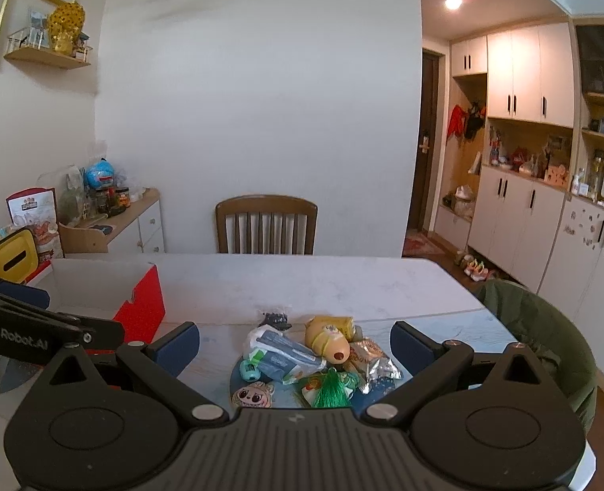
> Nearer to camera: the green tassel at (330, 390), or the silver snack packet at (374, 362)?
green tassel
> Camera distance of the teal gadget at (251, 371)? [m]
0.395
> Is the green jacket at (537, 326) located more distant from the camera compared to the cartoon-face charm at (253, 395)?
Yes
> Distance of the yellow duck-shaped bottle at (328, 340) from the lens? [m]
0.403
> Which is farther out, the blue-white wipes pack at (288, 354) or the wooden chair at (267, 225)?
wooden chair
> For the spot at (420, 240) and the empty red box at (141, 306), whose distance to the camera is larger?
spot at (420, 240)
